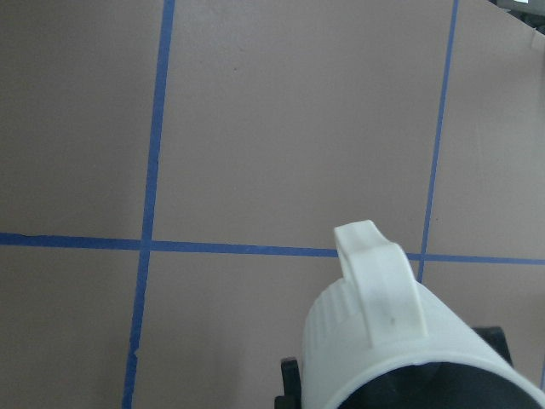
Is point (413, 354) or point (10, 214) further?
point (10, 214)

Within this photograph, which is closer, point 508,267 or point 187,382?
point 187,382

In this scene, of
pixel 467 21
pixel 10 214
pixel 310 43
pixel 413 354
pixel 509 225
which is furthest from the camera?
pixel 509 225

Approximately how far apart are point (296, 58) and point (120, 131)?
0.21m

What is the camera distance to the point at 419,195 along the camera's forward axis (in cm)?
56.0

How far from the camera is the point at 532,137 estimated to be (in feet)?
2.29

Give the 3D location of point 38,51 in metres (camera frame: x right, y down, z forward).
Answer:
(-0.191, -0.127, 0.322)

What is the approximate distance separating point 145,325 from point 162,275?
4.9 cm

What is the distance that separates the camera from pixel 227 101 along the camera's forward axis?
407 millimetres

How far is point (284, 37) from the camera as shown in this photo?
43.5 centimetres

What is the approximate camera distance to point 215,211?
40.8cm

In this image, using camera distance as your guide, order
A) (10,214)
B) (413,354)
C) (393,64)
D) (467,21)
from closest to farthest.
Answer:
(413,354) < (10,214) < (393,64) < (467,21)

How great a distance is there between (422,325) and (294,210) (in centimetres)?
32.3

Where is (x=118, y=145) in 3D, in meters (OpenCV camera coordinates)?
(-0.139, -0.056, 0.358)

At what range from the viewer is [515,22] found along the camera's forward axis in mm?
649

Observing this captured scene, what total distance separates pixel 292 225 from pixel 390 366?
1.094ft

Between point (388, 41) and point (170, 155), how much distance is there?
1.064 ft

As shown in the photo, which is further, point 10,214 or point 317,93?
point 317,93

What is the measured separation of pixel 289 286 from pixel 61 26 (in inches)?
13.31

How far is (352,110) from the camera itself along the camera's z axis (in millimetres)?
490

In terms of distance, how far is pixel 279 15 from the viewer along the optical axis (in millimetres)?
430

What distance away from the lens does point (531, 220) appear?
0.71m

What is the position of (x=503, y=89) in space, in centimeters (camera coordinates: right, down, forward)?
(37.6, -19.2, 64.4)
